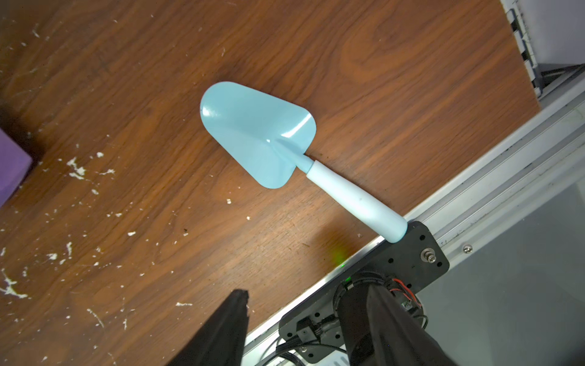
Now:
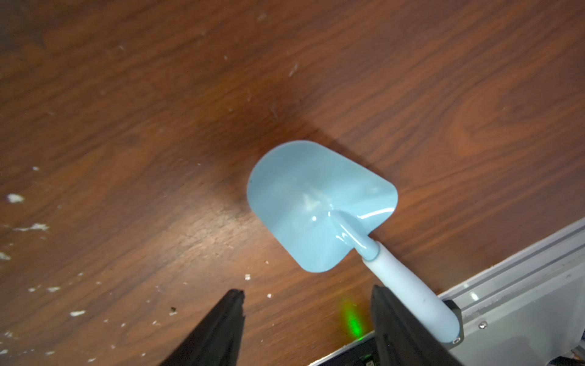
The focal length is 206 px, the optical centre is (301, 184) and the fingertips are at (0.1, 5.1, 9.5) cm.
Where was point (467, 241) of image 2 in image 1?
[406, 155]
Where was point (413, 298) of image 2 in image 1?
[349, 198]
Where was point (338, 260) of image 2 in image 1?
[288, 177]
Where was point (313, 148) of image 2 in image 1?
[235, 87]
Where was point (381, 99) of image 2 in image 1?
[282, 55]
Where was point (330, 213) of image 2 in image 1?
[269, 140]
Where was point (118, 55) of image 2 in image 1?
[138, 67]
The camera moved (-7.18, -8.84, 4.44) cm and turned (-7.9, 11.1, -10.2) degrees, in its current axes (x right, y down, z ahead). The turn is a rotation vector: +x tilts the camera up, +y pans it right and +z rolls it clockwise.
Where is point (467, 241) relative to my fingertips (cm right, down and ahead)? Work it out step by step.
Match in image 1: (406, 155)
Lens distortion: small
Without the rotation = (406, 155) rotated by (7.9, -11.1, 10.2) degrees = (367, 144)
Parallax in x = 367 - 467 = -100 px
Pixels from centre = 367 - 301 = 66 px
Depth = (focal length * move right - pixels from centre * move ahead) / parallax = (206 * (-7.18) - 66 * 4.44) / (-100) = (-1479.08 - 293.04) / (-100) = -1772.12 / (-100) = 17.7 cm
Right of the camera ≈ 14.3 cm
Down from the camera ≈ 4.6 cm
From the fingertips = (right, down, depth) - fingertips = (14.3, 4.6, 17.7) - (0.1, 5.1, 9.5) = (14.2, -0.5, 8.2) cm
Between the fingers? no
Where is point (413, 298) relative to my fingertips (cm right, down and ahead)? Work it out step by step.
Match in image 1: (349, 198)
Lens distortion: small
Without the rotation = (349, 198) rotated by (7.9, -11.1, 10.2) degrees = (308, 174)
Parallax in y = 174 - 298 = -124 px
Pixels from centre = 174 - 184 = -10 px
Depth = (focal length * move down - pixels from centre * move ahead) / parallax = (206 * (-8.84) - (-10) * 4.44) / (-124) = (-1821.04 - (-44.4)) / (-124) = -1776.64 / (-124) = 14.3 cm
Right of the camera ≈ 7.7 cm
Down from the camera ≈ 7.4 cm
From the fingertips = (right, down, depth) - fingertips = (7.7, 7.4, 14.3) - (0.1, 5.1, 9.5) = (7.6, 2.3, 4.8) cm
Between the fingers? no
